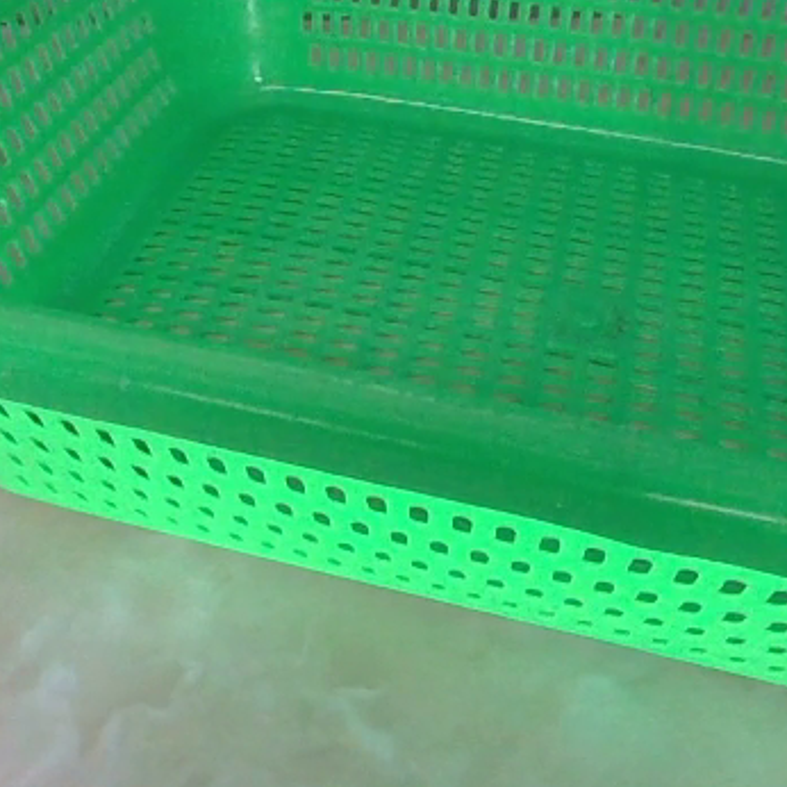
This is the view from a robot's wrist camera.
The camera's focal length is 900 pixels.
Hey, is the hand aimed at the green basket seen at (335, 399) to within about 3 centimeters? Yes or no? Yes.
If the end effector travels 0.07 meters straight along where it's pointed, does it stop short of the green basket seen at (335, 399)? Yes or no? No.
